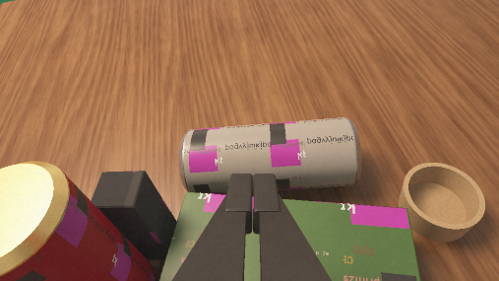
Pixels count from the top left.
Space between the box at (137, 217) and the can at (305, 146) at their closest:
20 mm
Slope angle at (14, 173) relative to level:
0 deg
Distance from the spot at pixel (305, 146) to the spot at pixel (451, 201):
118 mm
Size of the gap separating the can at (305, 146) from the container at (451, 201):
30 mm
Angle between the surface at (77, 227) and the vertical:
0 deg
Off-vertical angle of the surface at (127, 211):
2 deg
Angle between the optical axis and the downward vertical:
39 deg
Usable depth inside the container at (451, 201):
21 mm
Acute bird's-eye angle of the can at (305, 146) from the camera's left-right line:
0 deg
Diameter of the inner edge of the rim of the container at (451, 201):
44 mm
